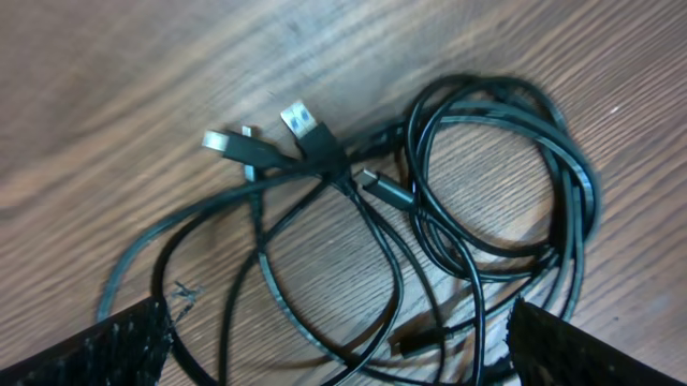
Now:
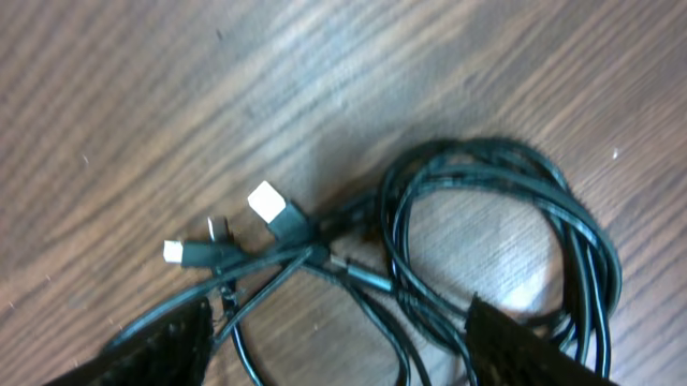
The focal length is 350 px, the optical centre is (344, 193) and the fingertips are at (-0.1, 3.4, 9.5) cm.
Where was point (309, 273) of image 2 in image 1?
[331, 191]
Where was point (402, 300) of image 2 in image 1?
[419, 215]
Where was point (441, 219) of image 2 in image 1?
[457, 150]
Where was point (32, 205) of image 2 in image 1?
[66, 95]
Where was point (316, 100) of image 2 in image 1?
[359, 24]
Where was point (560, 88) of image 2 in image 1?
[579, 42]
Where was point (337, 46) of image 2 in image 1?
out of view
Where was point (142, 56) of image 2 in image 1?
out of view
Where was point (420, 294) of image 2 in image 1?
[435, 211]
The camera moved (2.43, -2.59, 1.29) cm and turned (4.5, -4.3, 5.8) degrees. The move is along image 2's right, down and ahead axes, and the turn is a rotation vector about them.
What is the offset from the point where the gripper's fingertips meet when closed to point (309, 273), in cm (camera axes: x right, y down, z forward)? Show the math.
Same point in image 1: (331, 191)
Lens distortion: small
With the camera's turn undone = (331, 191) rotated by (-4.5, 4.3, -5.8) degrees = (359, 218)
Shift in y = 218 − 273 = -55 px
Pixels from centre = 218 − 193 = 25 px
Depth = (focal length × move down − pixels from centre × move ahead) / shift = (350 × (-2.59) − 25 × 1.29) / (-55) = (-906.5 − 32.25) / (-55) = -938.75 / (-55) = 17.1 cm
Right of the camera = (x − centre x) × depth / focal length = (309 − 344) × 17.1 / 350 = -1.7 cm
Down from the camera = (y − centre y) × depth / focal length = (273 − 193) × 17.1 / 350 = 3.9 cm
From the fingertips = (right, down, depth) − fingertips = (-1.7, 3.9, 17.1) − (-0.1, 3.4, 9.5) = (-1.6, 0.5, 7.6) cm
If I closed now, would that point be between the fingertips? no
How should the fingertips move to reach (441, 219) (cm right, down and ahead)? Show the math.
Same point in image 1: (457, 150)
Lens distortion: small
With the camera's turn undone = (457, 150) rotated by (-4.5, 4.3, -5.8) degrees = (482, 164)
Shift in y = 164 − 219 = -55 px
Pixels from centre = 164 − 193 = -29 px
Depth = (focal length × move down − pixels from centre × move ahead) / shift = (350 × (-2.59) − (-29) × 1.29) / (-55) = (-906.5 − (-37.41)) / (-55) = -869.09 / (-55) = 15.8 cm
Right of the camera = (x − centre x) × depth / focal length = (441 − 344) × 15.8 / 350 = 4.4 cm
Down from the camera = (y − centre y) × depth / focal length = (219 − 193) × 15.8 / 350 = 1.2 cm
From the fingertips = (right, down, depth) − fingertips = (4.4, 1.2, 15.8) − (-0.1, 3.4, 9.5) = (4.5, -2.2, 6.3) cm
If I closed now, would that point be between the fingertips? no
